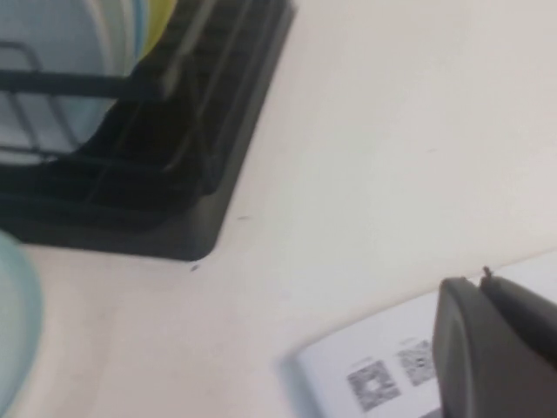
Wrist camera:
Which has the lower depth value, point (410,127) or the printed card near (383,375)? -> printed card near (383,375)
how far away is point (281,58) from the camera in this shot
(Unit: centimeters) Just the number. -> 48.1
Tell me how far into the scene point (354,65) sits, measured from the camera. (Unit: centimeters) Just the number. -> 46.8
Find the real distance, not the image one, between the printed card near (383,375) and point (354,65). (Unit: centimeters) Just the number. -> 29.7
